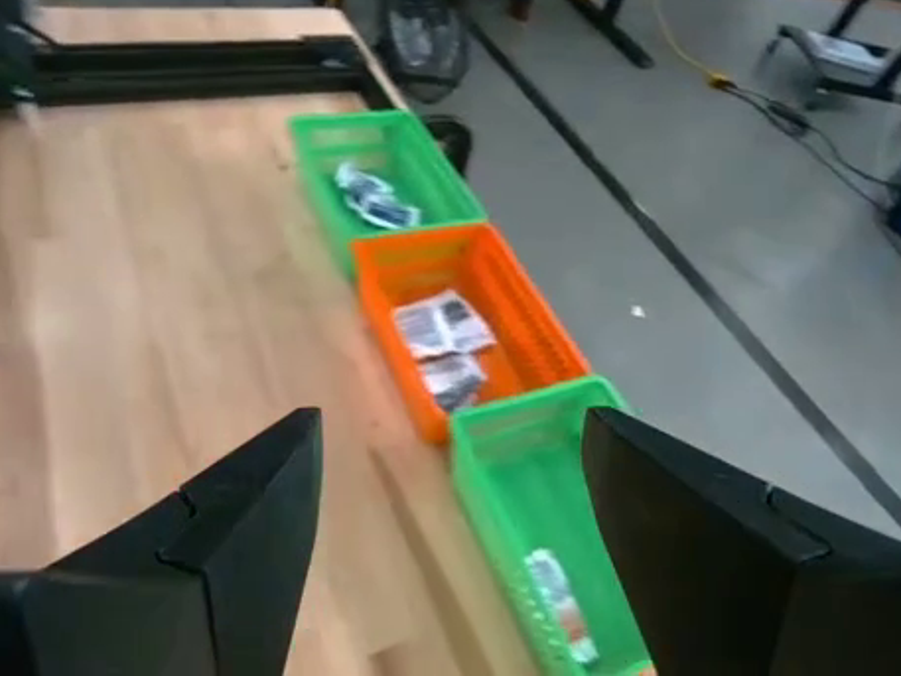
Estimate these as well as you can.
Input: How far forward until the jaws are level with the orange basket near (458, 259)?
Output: 38.3 cm
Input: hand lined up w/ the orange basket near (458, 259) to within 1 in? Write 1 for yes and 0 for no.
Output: 0
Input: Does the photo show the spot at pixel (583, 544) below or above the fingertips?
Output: below
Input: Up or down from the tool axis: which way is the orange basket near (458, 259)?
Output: down
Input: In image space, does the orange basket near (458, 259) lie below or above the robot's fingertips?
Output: above
